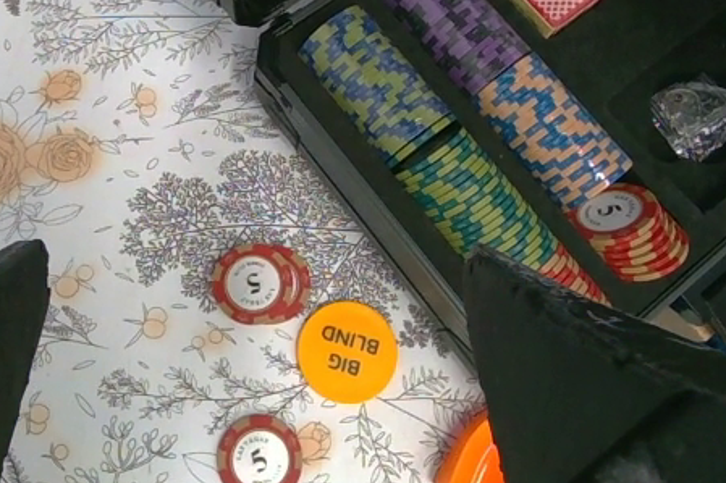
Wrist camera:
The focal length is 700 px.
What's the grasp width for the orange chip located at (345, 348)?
4.8 cm
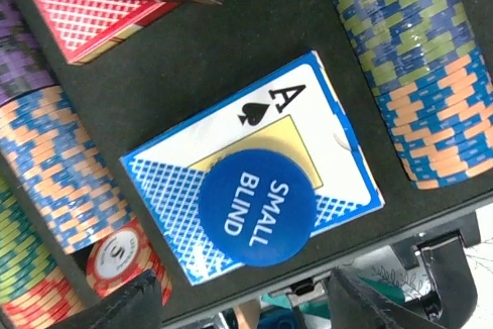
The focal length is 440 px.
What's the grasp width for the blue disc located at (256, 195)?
4.9 cm
